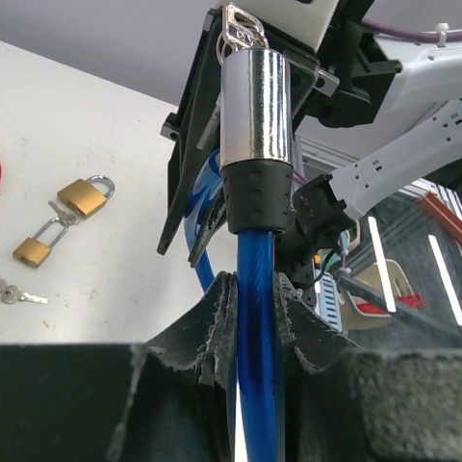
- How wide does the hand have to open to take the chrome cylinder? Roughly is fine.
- 1 inch
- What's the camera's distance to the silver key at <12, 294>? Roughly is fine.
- 16 inches
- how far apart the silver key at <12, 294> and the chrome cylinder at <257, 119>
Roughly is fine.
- 16 inches
